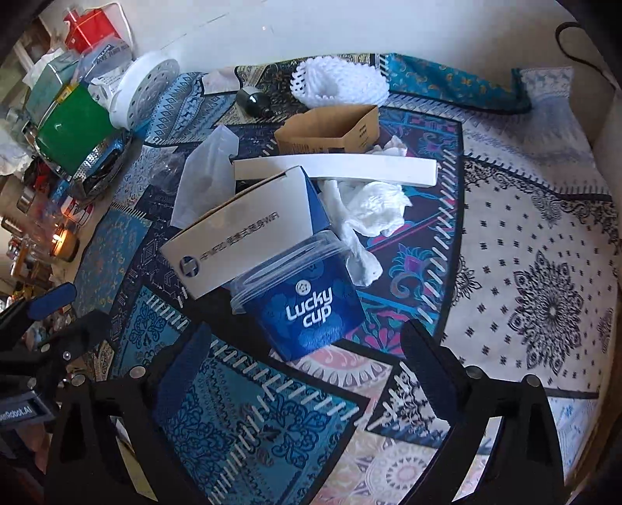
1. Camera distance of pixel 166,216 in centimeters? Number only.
25.8
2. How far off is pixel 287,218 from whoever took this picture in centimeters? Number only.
9.7
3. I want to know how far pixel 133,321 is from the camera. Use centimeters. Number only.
20.6
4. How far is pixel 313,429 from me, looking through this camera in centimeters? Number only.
13.0
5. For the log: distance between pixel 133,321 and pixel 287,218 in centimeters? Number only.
22.7
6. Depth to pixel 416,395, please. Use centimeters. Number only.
12.3
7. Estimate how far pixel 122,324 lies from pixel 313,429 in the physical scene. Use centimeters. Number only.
23.3
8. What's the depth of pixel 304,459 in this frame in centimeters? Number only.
12.1
